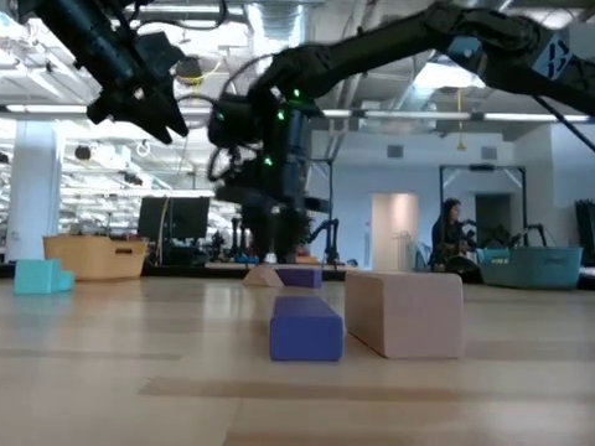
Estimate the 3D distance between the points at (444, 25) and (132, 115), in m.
0.40
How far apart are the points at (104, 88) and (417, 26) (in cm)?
38.3
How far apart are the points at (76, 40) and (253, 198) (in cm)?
26.9
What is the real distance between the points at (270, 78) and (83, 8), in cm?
22.2
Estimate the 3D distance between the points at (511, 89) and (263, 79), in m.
0.29
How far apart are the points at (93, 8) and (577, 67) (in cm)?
53.1
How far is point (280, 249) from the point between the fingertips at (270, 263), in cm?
2.7
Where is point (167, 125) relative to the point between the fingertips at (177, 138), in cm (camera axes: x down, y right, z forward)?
-0.8, -0.3, -3.7
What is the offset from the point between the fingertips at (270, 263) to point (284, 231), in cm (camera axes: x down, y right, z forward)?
-4.3, 1.8, 1.7
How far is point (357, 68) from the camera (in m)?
0.51
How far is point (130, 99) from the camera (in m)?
0.54
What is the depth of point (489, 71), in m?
0.45
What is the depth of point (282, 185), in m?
0.51
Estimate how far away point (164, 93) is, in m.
0.51
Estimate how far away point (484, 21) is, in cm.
43.2
